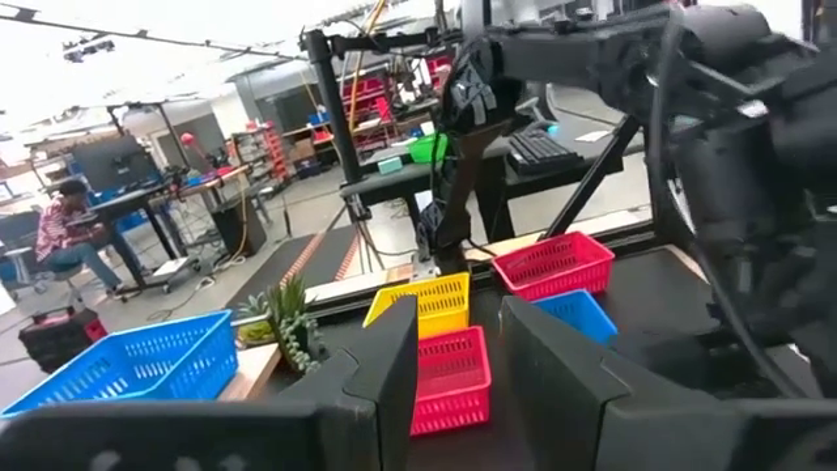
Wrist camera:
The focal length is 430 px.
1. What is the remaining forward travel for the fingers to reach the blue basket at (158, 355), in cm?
Approximately 25.6cm
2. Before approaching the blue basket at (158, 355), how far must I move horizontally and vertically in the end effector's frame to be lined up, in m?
Left: 0.273m, down: 0.195m
